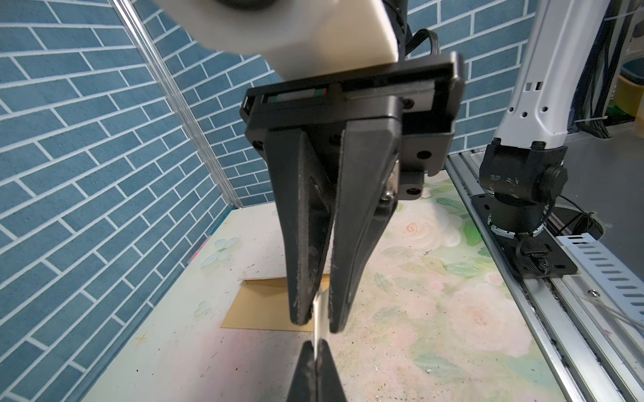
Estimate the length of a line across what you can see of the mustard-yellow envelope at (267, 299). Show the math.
True size: about 10.1 cm
Edges: (266, 329), (269, 279)
Size in the image = sqrt((269 - 266)^2 + (329 - 279)^2) = 50 px
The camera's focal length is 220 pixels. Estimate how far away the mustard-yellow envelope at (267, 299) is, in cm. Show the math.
Distance from the camera = focal length * true size / size in the image = 220 * 10.1 / 50 = 44.4 cm
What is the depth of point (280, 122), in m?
0.10
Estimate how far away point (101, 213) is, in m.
0.50
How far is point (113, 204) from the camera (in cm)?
51.9
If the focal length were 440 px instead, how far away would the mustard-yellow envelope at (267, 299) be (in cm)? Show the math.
Distance from the camera = focal length * true size / size in the image = 440 * 10.1 / 50 = 88.9 cm
